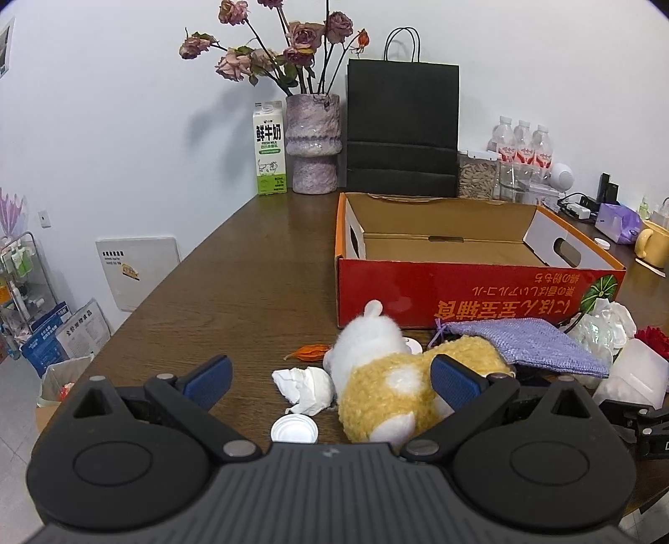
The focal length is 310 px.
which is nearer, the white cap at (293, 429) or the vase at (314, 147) white cap
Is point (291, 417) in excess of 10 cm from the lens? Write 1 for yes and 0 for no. 1
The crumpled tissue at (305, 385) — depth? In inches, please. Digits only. 8.0
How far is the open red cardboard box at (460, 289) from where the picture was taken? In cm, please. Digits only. 25.5
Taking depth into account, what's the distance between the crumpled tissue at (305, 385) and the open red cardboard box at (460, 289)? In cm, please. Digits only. 15.2
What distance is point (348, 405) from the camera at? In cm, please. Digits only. 16.2
